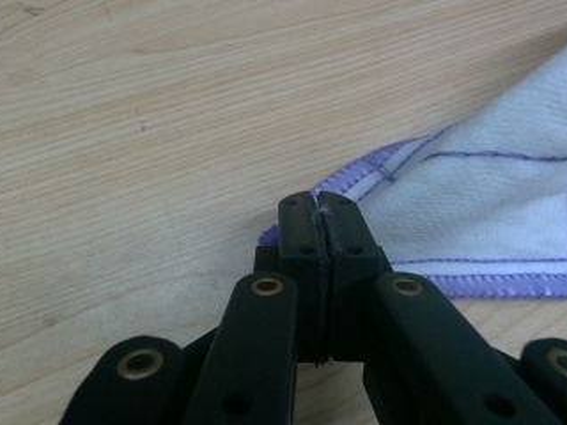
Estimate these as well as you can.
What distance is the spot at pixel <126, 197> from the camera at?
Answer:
Around 12.5 centimetres
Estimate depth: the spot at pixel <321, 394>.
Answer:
Around 9.2 centimetres
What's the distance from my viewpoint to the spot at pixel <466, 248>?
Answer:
Around 9.5 centimetres
